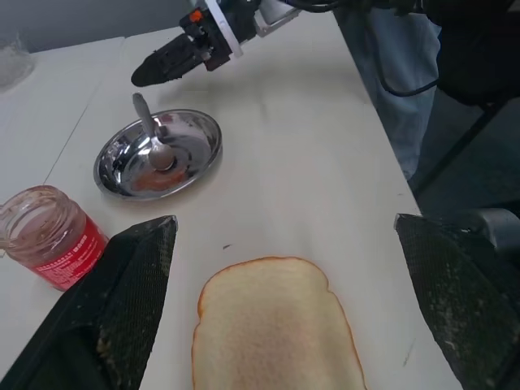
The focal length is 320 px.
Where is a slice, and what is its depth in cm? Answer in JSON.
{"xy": [273, 331], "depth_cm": 20.7}
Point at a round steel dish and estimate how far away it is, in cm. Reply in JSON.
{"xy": [125, 175], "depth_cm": 34.6}
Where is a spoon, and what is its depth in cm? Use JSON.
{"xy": [161, 156], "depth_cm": 35.3}
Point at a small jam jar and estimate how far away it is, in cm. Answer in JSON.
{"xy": [47, 233], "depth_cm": 21.6}
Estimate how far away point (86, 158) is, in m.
0.384
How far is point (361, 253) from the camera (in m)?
0.242
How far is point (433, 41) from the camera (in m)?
0.705
